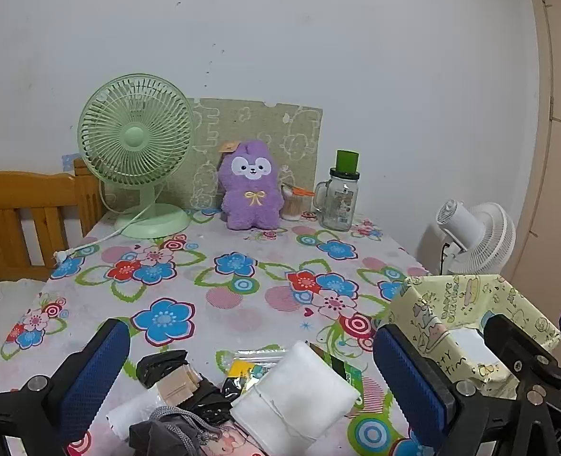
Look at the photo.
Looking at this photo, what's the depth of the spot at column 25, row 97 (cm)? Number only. 49.6
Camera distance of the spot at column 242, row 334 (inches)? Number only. 13.5
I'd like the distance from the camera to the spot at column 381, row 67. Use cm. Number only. 70.1
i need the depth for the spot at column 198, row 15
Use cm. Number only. 55.6
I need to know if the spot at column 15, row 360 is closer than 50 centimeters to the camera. Yes
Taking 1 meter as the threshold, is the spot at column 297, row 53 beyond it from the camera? No
